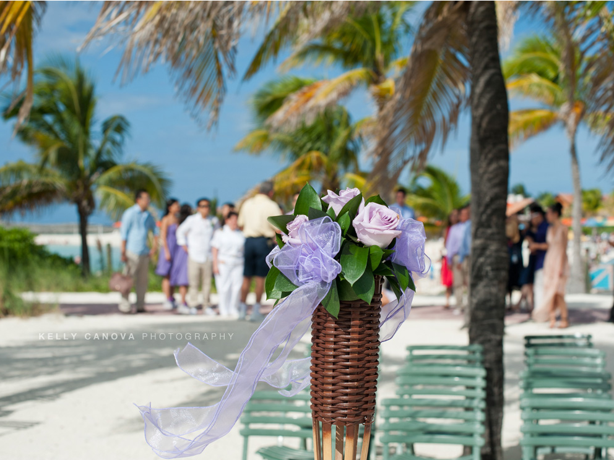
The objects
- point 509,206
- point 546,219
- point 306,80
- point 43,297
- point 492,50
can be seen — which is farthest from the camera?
point 306,80

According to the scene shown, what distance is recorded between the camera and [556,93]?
16.2 metres

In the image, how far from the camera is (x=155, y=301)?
494 inches

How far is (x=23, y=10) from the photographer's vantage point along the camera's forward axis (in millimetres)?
4115

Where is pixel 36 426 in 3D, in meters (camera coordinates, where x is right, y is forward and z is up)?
(-2.29, 4.73, -1.67)

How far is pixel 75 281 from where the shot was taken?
1468cm

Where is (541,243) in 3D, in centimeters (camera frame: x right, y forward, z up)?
(383, 889, -23)

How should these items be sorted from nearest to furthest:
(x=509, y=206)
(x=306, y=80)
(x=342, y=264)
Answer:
(x=342, y=264) < (x=509, y=206) < (x=306, y=80)

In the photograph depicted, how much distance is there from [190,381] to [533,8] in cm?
559

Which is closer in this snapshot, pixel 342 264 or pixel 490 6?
pixel 342 264

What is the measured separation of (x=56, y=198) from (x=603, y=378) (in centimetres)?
1729

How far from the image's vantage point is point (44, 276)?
40.2 ft

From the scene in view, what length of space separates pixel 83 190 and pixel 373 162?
14.0 meters

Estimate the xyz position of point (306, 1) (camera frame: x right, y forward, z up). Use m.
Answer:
(0.00, 4.67, 1.94)

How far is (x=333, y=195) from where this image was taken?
1663 mm

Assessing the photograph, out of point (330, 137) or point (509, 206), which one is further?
point (330, 137)

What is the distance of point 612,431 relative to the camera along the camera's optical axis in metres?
3.11

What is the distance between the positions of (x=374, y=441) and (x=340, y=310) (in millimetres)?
2937

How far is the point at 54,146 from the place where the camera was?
1716cm

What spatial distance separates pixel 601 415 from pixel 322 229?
2668mm

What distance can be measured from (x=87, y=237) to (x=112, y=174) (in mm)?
2142

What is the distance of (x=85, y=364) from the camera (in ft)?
22.7
